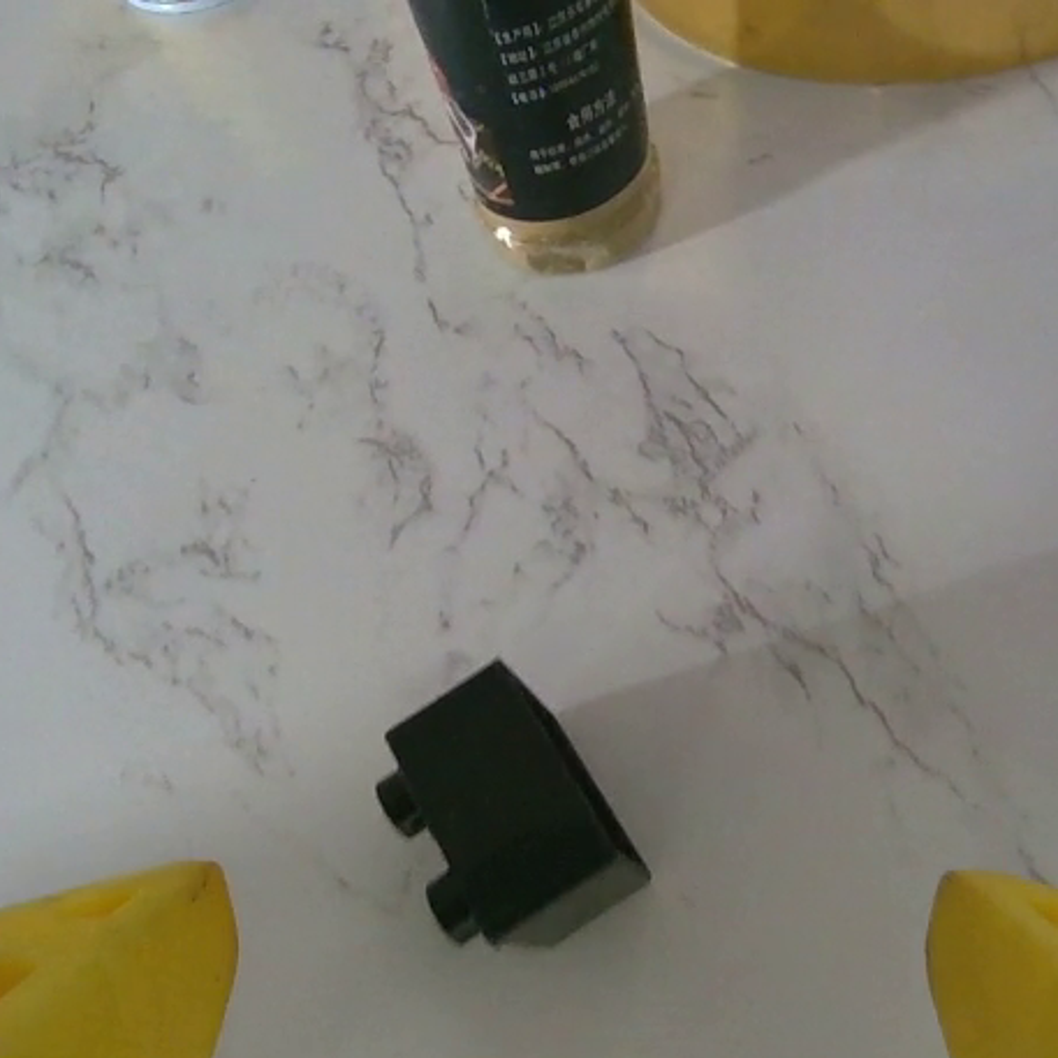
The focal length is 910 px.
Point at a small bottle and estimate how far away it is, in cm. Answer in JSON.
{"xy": [538, 75], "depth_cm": 14.8}
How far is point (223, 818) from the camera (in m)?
0.158
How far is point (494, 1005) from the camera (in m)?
0.136
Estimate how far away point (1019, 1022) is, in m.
0.076
